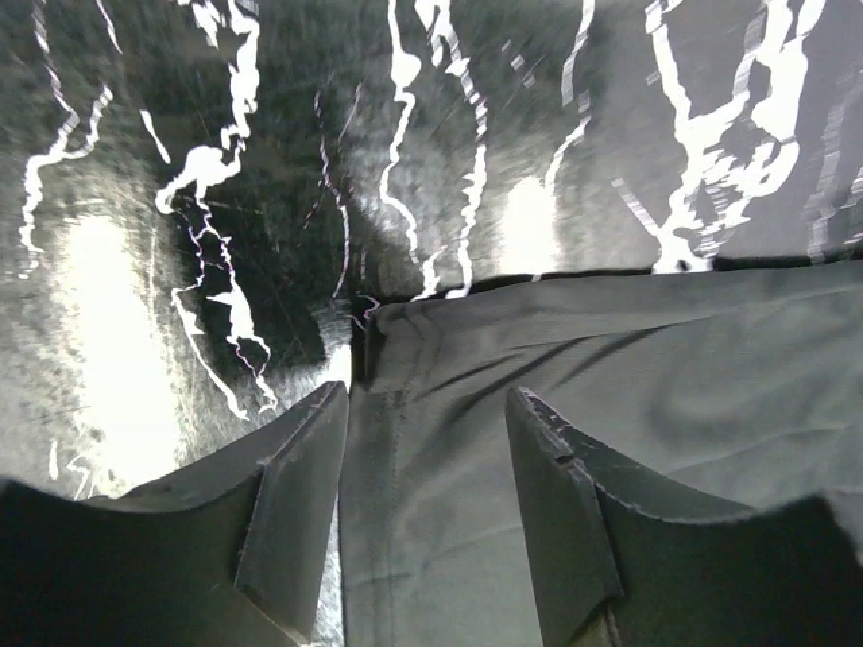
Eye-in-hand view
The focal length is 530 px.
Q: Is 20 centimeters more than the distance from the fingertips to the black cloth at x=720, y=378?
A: yes
